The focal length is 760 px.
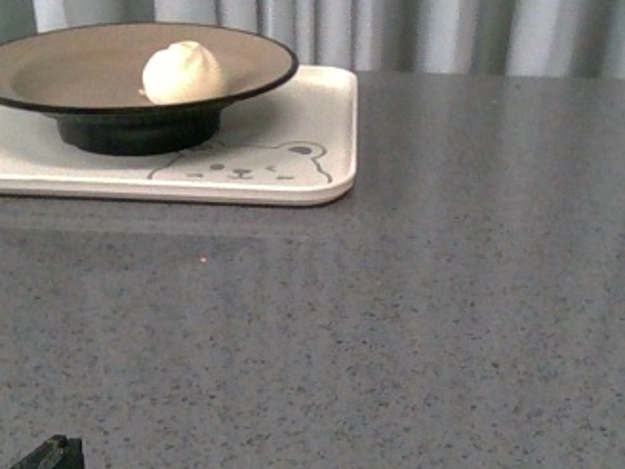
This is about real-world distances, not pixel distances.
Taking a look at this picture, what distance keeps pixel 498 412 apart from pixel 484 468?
3.1cm

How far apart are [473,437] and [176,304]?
149 mm

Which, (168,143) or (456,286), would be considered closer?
(456,286)

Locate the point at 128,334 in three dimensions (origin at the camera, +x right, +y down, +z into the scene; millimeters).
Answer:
(-79, 43, 323)

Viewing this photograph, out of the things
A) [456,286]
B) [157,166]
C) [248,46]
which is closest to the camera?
[456,286]

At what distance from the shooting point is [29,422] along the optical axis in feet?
0.89

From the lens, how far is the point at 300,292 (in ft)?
1.17

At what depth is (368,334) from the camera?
32.6 cm

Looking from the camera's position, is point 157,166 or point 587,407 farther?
point 157,166

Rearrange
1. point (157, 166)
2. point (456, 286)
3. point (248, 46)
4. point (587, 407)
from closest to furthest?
1. point (587, 407)
2. point (456, 286)
3. point (157, 166)
4. point (248, 46)

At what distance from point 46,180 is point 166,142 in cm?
9.2

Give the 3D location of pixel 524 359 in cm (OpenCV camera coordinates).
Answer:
(8.8, 5.2, 31.3)

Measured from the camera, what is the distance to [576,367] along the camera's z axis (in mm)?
308

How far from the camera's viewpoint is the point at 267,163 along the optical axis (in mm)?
500

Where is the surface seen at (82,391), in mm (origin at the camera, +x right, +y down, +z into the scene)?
(-88, 61, 288)

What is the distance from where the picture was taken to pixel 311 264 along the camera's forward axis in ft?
1.26

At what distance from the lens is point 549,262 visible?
390 mm

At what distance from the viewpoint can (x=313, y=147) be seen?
1.729ft

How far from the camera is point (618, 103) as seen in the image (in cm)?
64.4

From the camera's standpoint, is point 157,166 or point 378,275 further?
point 157,166

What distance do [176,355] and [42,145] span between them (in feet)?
0.89

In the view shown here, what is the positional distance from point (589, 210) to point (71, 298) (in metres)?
0.29

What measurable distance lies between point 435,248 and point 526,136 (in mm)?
208
